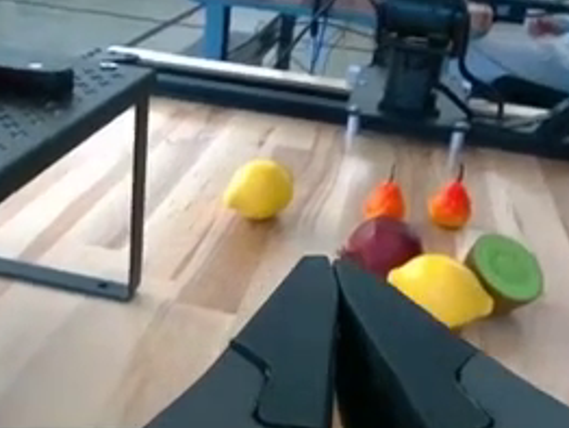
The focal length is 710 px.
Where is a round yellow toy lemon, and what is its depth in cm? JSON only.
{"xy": [435, 281], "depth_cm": 40.8}
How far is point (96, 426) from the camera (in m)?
0.323
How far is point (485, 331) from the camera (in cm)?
42.3
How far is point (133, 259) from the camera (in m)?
0.411
